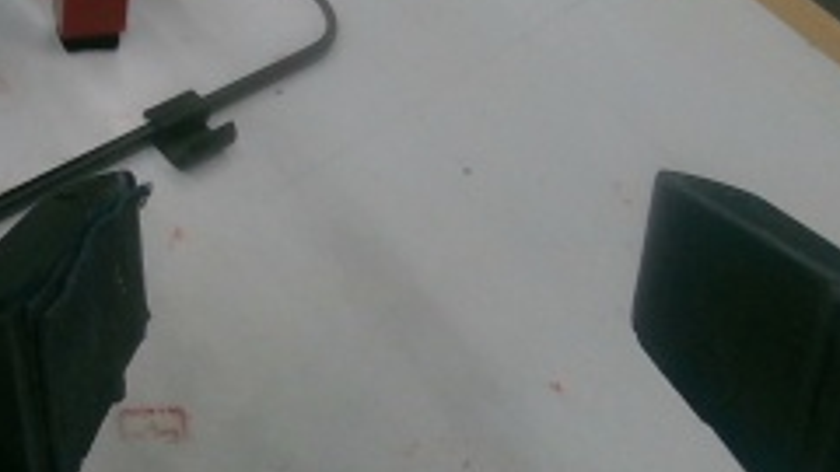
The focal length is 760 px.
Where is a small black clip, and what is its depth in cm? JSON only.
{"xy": [187, 138], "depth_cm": 19.6}
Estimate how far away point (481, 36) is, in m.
0.272
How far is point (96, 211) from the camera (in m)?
0.088
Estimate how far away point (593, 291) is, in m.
0.217
